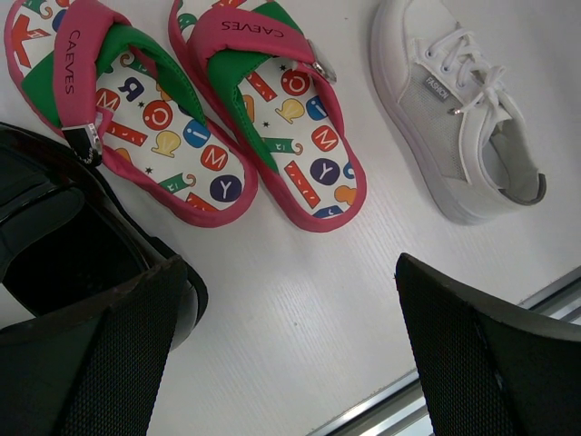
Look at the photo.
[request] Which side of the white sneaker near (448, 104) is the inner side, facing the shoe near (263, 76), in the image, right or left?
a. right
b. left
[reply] b.
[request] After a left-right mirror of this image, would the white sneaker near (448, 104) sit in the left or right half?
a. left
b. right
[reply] a.
